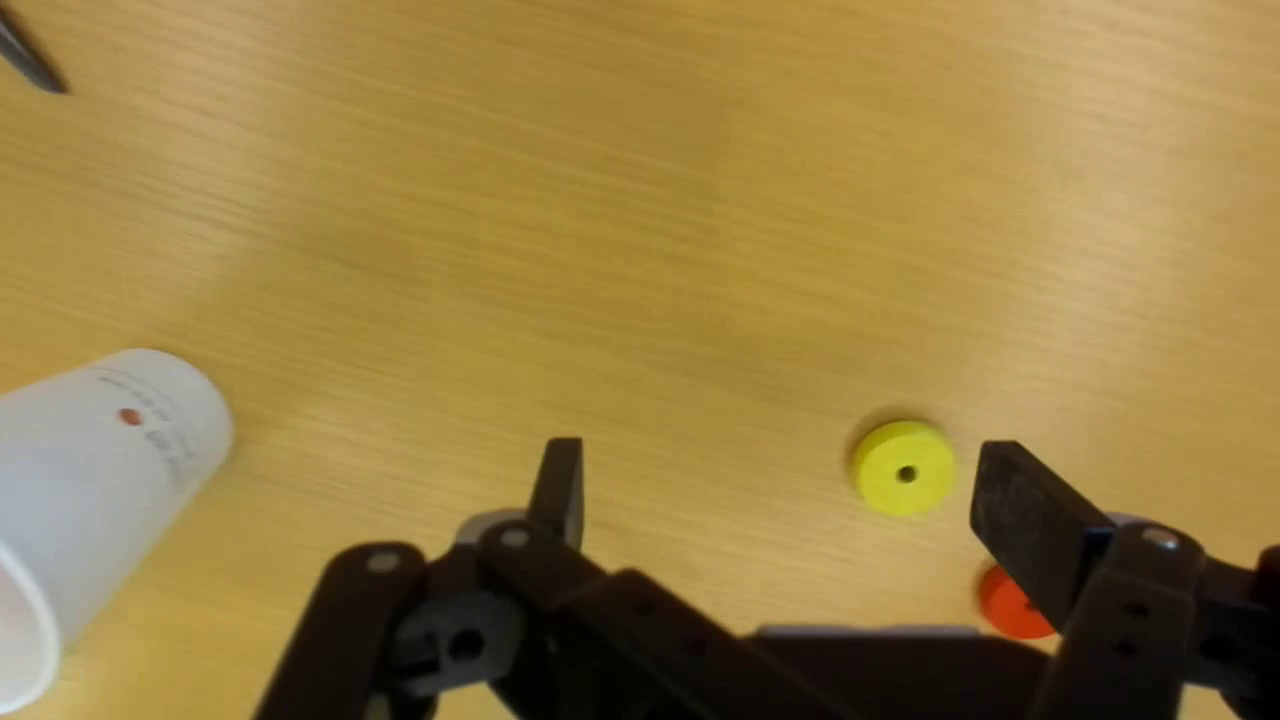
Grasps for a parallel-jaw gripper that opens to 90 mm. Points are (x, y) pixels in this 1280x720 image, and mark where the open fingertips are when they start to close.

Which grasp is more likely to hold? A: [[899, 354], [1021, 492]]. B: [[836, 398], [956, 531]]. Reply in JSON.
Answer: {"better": "B", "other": "slips"}

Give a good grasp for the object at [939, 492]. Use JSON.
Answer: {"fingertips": [[828, 489], [978, 434]]}

